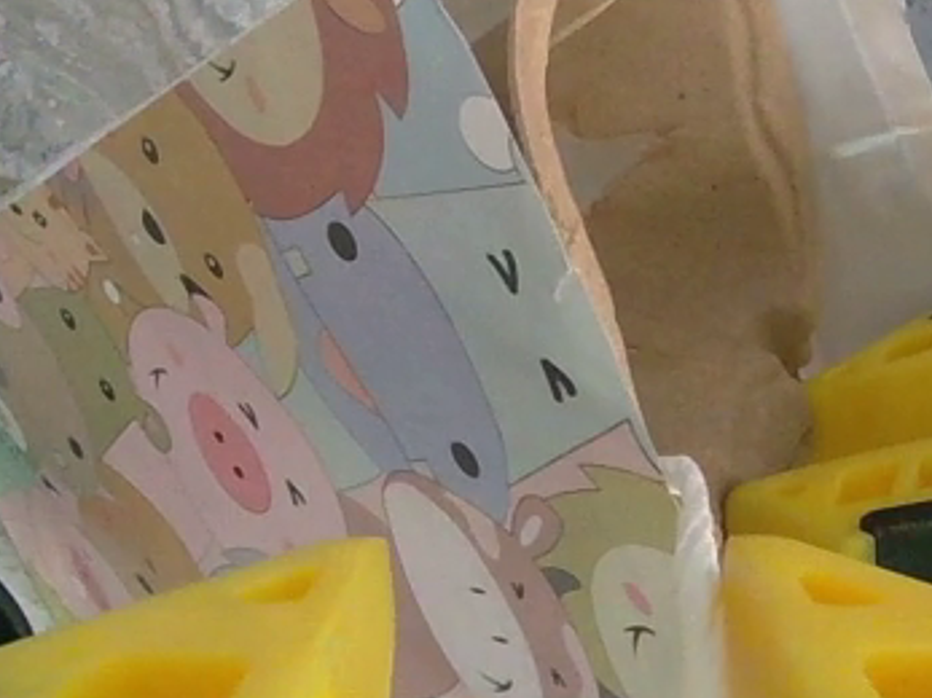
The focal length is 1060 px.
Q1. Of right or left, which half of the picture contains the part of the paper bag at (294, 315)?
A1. left

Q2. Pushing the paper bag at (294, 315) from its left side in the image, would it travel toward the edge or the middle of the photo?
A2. the middle

